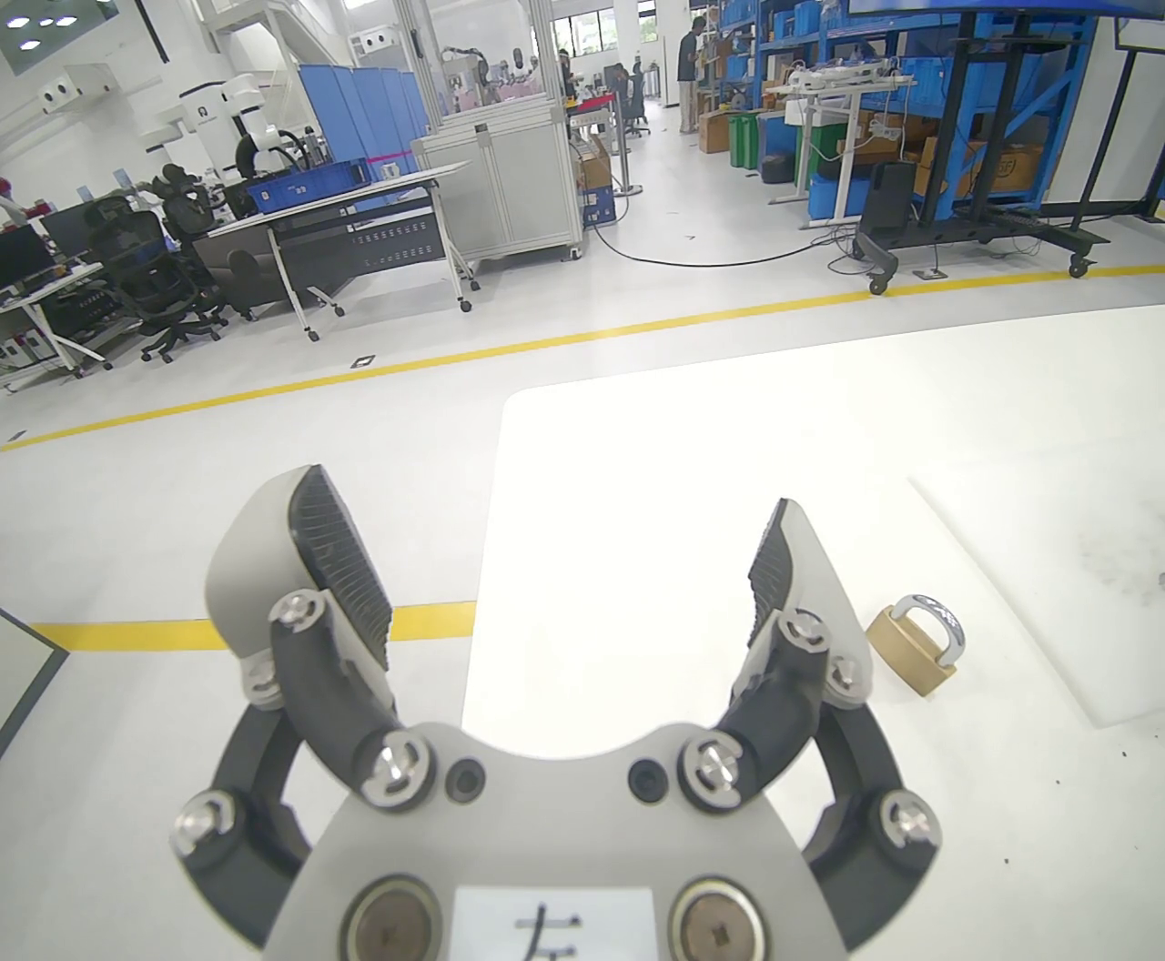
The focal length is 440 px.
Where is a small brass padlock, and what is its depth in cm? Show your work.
Location: (904, 645)
Edges: (890, 666), (950, 613)
Span in pixels = sqrt((950 - 890)^2 + (666 - 613)^2) = 80 px
Physical span: about 4.5 cm
Depth = focal length * physical span / span in pixels = 440 * 4.5 / 80 = 24.8 cm
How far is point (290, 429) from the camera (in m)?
2.013
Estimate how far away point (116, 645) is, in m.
1.269
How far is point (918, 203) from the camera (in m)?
1.946
